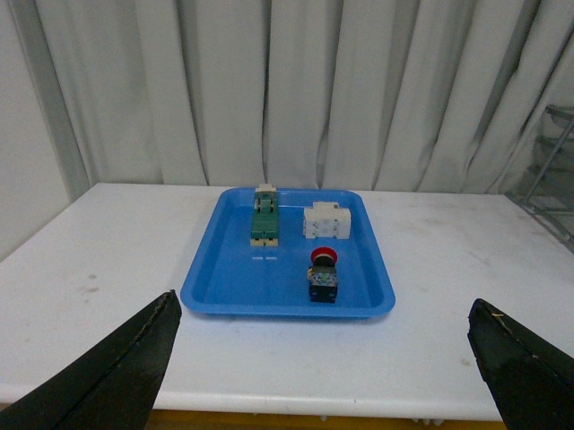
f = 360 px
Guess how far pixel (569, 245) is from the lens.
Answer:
23 inches
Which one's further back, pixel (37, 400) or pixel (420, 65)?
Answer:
pixel (420, 65)
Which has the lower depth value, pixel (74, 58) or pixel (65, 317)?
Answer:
pixel (65, 317)
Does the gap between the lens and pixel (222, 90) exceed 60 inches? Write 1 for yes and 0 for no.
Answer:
0
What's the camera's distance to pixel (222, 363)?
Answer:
15 inches
